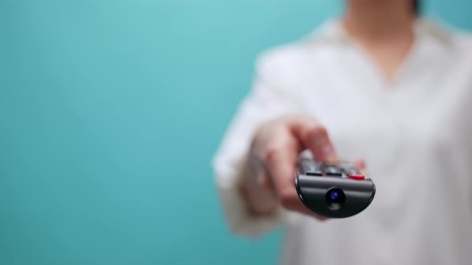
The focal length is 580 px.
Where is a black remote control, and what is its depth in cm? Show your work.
Position in the image: (333, 188)
Endpoints: (295, 177), (371, 200)
Span in the image = √((371 − 295)² + (200 − 177)²) = 79 px
Physical span ≈ 4.8 cm
Depth = focal length × physical span ÷ span in the image = 580 × 4.8 ÷ 79 = 35.2 cm
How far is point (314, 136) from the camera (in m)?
0.44
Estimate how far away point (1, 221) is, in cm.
42.8
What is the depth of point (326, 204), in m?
0.35
